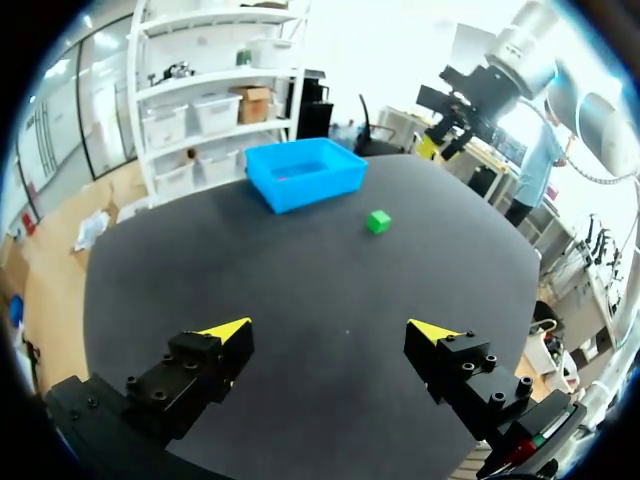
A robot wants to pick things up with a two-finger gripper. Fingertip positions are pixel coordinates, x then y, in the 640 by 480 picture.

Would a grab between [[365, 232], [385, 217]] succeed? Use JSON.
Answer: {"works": true}

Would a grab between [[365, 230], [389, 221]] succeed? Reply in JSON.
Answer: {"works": true}

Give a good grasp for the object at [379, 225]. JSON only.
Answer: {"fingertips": [[368, 216], [388, 233]]}

